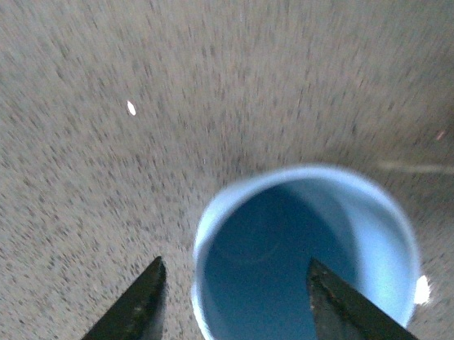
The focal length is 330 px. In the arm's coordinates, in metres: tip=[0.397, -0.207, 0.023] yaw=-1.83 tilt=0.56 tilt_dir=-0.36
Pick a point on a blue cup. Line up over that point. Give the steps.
Blue cup: pixel (349, 234)
Going straight down, the gripper lands at: (202, 240)
Offset right in the picture ≈ 0.051 m
Offset up in the picture ≈ 0.009 m
Picture right, in the arm's axes = (cos(yaw), sin(yaw)) = (cos(-1.83), sin(-1.83)) = (-0.256, -0.967)
Picture up, in the arm's axes = (-sin(yaw), cos(yaw)) = (0.967, -0.256)
Move = offset right × picture right + offset up × picture up = 0.051 × (-0.256, -0.967) + 0.009 × (0.967, -0.256) = (-0.004, -0.052) m
Goal = tip + move = (0.397, -0.207) + (-0.004, -0.052) = (0.393, -0.259) m
Length of the move = √((-0.004)² + (-0.052)²) = 0.052 m
Lined up to begin with (within 0.02 m)? 0.052 ≥ 0.02, so no
